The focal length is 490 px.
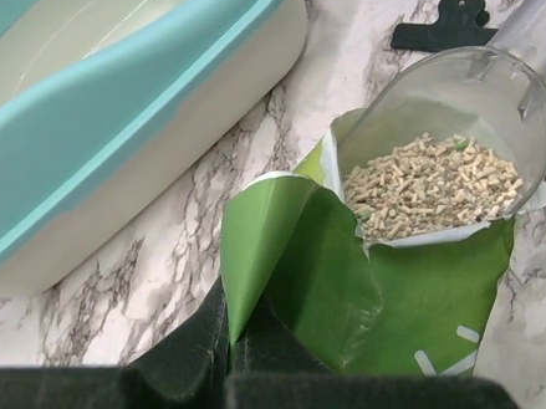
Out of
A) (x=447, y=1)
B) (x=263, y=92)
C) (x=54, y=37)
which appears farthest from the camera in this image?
(x=54, y=37)

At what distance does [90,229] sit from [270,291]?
36.0 cm

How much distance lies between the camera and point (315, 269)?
0.13 metres

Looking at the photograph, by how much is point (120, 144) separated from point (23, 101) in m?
0.07

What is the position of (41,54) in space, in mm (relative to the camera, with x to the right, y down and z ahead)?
(-290, -188, 608)

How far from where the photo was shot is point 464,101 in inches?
6.96

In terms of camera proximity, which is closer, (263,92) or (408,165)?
(408,165)

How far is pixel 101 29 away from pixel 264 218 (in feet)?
1.99

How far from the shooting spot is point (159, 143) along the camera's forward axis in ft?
1.34

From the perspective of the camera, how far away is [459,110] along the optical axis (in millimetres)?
178

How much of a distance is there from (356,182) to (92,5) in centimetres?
54.9

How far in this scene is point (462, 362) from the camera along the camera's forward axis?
0.15 meters

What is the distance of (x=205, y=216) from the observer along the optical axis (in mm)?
435

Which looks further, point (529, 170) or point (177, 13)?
point (177, 13)

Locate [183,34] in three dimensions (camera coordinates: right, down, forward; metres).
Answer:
(-0.068, -0.128, 0.371)

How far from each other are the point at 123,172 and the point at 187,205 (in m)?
0.07

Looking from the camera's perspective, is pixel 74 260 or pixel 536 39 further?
pixel 74 260

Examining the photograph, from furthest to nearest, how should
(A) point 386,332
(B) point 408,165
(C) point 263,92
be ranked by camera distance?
1. (C) point 263,92
2. (B) point 408,165
3. (A) point 386,332

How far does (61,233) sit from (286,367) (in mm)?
384

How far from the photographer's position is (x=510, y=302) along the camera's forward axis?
297 millimetres

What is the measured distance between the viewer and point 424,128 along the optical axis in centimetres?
18.4

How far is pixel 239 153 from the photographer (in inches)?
17.72

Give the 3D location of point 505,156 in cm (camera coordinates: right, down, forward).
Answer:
(8.2, -1.7, 17.3)
